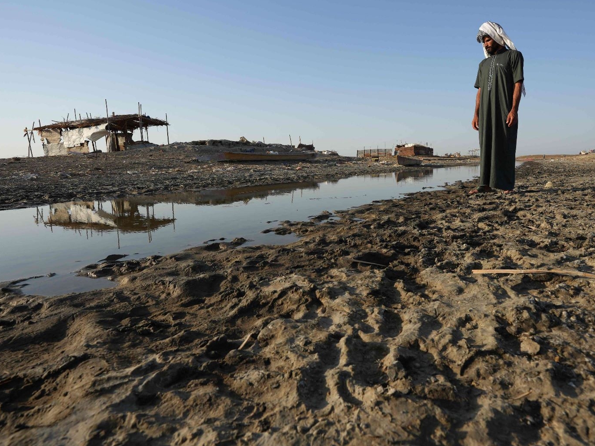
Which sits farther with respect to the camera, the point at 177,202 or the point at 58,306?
the point at 177,202

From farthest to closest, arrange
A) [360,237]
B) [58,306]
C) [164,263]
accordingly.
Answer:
[360,237] → [164,263] → [58,306]

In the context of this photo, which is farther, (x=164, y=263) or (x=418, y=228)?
(x=418, y=228)

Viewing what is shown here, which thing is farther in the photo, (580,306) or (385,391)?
(580,306)

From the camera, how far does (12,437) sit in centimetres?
112

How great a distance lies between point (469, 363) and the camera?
4.48ft

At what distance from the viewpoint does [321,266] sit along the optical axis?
2614 millimetres

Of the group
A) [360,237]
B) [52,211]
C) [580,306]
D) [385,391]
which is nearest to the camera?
[385,391]

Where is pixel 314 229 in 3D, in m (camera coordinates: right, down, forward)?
(0.19, 0.07, 3.97)

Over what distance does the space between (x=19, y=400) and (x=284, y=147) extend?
3092 centimetres

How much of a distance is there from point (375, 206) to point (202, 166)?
1282cm

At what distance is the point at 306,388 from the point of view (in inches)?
50.2

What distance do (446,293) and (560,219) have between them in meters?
2.36

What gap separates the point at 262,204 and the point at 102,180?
6.67 metres

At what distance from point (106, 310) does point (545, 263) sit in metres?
2.64

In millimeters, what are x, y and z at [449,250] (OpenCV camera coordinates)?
(1156, 207, 2733)

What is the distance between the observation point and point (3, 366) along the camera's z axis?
59.5 inches

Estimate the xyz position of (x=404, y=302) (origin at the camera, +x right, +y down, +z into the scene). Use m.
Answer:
(0.58, 0.43, 1.95)

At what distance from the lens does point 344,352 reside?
147 cm

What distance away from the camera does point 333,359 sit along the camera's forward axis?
1.46 meters

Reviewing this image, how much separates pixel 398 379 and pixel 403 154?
3477cm

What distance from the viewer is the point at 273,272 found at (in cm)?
254

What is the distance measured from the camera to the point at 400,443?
101 cm
